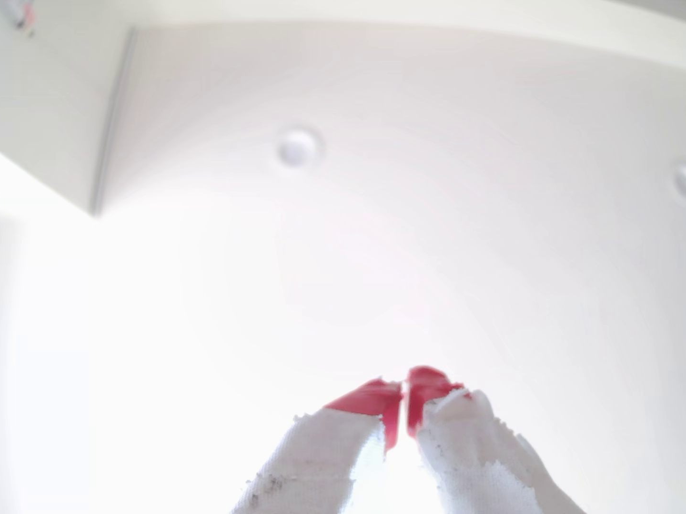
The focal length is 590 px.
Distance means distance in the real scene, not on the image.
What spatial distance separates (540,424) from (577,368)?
0.212 feet

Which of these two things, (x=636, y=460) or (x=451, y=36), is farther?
(x=451, y=36)

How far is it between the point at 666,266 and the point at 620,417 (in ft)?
0.546

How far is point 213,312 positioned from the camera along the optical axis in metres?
0.565

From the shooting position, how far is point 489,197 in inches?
22.12

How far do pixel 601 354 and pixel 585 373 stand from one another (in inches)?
0.99

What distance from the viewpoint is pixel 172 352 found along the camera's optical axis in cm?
56.2

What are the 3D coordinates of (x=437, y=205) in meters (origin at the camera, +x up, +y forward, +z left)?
(0.050, 0.564, -0.091)

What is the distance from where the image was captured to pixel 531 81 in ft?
1.908

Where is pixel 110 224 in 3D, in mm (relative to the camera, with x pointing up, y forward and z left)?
(36, 594, 252)

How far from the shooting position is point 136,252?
58.5 centimetres

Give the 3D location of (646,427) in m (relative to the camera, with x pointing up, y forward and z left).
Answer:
(-0.174, 0.506, -0.309)

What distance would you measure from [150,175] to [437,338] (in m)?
0.342

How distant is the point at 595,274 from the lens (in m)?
0.539

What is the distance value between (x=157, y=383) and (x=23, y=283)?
0.228 metres

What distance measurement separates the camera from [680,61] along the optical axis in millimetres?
569

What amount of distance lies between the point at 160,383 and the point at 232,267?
0.140 metres

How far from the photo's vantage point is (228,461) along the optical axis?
0.539 metres

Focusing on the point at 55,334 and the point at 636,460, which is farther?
the point at 55,334

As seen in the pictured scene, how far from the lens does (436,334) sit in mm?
542
